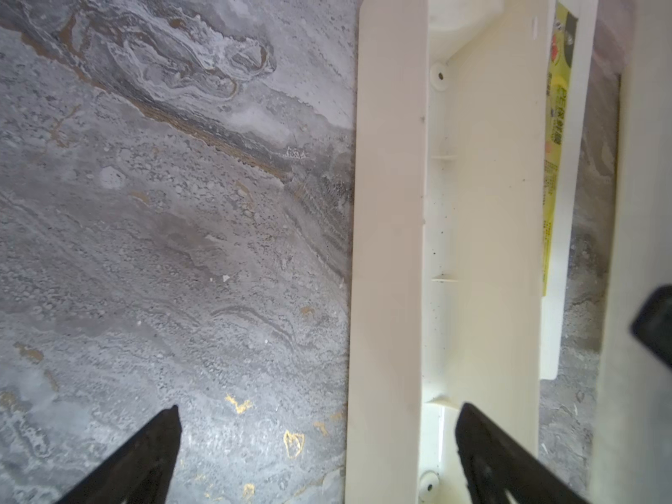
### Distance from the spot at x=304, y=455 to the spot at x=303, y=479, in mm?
About 13 millimetres.

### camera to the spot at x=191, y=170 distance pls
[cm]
About 14.5 centimetres.

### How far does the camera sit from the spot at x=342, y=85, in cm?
About 18.6 centimetres.

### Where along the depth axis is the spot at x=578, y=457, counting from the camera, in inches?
About 11.5 inches.

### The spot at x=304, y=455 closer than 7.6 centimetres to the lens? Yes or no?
No.

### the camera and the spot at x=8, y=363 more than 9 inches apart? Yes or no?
No.

